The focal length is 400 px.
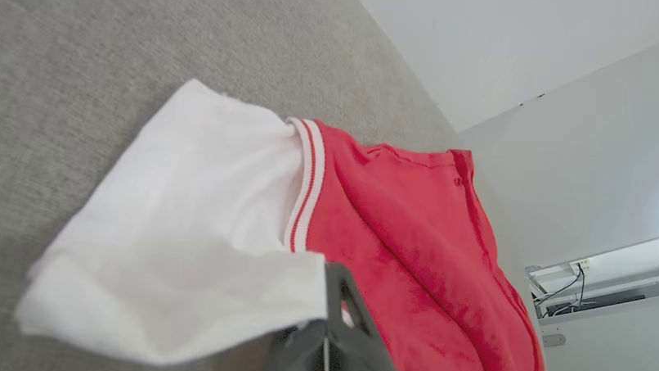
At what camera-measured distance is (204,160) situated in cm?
15.7

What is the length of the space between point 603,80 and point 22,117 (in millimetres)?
859

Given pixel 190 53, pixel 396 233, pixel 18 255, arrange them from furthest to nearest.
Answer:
1. pixel 396 233
2. pixel 190 53
3. pixel 18 255

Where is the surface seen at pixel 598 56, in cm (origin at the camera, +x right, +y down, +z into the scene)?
(45.1, -21.7, 68.7)

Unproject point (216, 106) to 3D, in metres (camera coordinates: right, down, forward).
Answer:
(-0.047, -0.033, 0.170)

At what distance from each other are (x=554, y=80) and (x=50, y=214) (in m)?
0.805

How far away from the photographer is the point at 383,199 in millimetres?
235

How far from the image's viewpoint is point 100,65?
0.141 m

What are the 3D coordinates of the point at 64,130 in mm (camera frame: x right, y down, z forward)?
(-83, -17, 125)

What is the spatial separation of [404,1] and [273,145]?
1.616 ft

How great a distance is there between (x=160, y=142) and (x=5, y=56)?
0.165ft

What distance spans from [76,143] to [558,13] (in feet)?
2.272

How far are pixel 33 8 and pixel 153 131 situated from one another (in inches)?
2.05

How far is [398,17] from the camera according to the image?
0.617m

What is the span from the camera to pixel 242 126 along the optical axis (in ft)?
0.580

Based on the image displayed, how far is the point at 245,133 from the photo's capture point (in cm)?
17.7

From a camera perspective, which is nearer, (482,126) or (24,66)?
(24,66)

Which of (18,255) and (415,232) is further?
(415,232)

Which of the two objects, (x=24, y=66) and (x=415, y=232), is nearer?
(x=24, y=66)

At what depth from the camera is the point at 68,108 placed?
12.9cm

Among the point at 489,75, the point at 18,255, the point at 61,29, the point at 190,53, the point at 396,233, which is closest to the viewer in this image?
the point at 18,255

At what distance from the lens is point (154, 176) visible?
139mm

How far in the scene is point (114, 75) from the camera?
14.4cm
